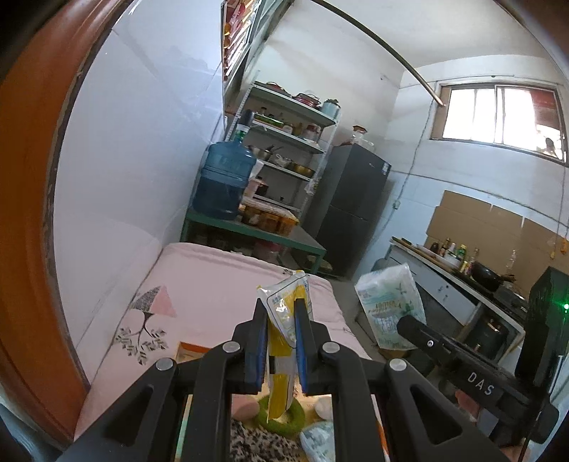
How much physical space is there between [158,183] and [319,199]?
2.10m

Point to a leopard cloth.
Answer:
[256, 444]

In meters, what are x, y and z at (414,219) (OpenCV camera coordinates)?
(1.347, -0.292, 1.912)

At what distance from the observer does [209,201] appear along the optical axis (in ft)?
3.54

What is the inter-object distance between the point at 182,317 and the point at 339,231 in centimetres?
210.6

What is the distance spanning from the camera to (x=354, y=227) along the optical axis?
7.625 ft

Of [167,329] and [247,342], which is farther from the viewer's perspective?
[167,329]

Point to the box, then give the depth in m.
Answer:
(192, 350), 0.275 m

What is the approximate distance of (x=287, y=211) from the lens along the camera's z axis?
123.2 cm

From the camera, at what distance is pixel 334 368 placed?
0.07 metres

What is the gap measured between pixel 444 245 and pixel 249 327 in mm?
1980

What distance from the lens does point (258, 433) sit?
18.1cm

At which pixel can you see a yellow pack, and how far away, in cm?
(285,313), 10.7 cm

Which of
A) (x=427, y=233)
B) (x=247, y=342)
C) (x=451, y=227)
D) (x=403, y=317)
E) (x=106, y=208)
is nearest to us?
(x=247, y=342)

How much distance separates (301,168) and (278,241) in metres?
1.26

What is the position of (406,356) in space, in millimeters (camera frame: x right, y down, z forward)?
(809, 709, 1122)

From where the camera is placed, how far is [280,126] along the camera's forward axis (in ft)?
6.54

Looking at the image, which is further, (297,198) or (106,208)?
(297,198)

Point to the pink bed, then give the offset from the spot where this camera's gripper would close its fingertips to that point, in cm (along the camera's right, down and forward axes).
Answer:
(213, 284), offset (-16.3, 5.4, 37.2)

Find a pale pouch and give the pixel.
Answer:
(317, 441)

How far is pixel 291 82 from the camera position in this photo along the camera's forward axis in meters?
1.98

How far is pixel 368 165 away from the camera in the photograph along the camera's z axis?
6.727 feet

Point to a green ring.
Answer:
(281,419)
